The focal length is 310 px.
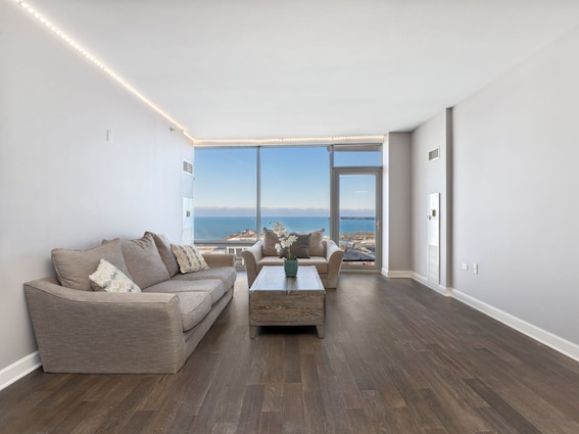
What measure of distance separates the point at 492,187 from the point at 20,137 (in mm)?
4591

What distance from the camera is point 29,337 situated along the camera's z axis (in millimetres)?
2388

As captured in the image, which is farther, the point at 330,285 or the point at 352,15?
the point at 330,285

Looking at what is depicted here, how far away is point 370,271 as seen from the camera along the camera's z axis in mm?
6401

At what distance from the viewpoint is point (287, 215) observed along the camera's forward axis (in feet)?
23.4

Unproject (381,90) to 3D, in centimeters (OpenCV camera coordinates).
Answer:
(116, -159, 390)

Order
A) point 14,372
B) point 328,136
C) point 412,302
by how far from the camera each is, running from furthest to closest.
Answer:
point 328,136 > point 412,302 > point 14,372

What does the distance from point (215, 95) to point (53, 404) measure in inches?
138

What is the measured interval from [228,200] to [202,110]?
118 inches

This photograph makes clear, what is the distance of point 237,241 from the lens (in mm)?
6866

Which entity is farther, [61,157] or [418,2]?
[61,157]

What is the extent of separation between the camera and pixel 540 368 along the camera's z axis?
2.38 metres

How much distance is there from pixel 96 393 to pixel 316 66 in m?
3.38

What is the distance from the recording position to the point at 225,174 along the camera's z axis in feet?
24.4

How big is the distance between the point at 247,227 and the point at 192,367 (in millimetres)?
4559

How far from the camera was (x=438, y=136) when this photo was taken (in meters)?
4.84

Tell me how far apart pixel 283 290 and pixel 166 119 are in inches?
140

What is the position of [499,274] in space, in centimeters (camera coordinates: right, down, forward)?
(240, 65, 352)

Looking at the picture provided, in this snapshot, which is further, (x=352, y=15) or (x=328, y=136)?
(x=328, y=136)

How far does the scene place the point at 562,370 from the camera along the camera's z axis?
2351 mm

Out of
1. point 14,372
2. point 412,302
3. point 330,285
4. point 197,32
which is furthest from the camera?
point 330,285

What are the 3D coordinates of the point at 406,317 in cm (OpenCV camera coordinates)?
(137, 116, 361)

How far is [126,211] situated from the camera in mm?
3798
